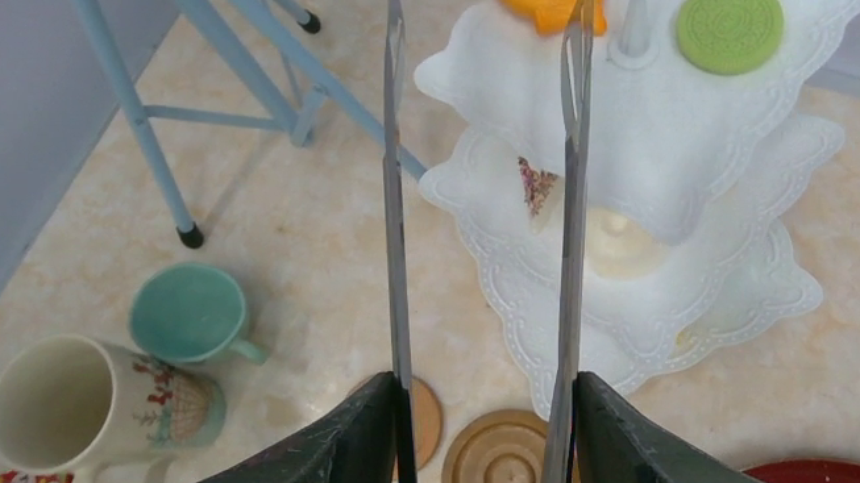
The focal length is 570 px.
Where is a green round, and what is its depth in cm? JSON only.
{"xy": [732, 16], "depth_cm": 24.2}
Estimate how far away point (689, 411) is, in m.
0.456
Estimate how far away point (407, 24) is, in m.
0.586
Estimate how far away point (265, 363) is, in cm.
50.6
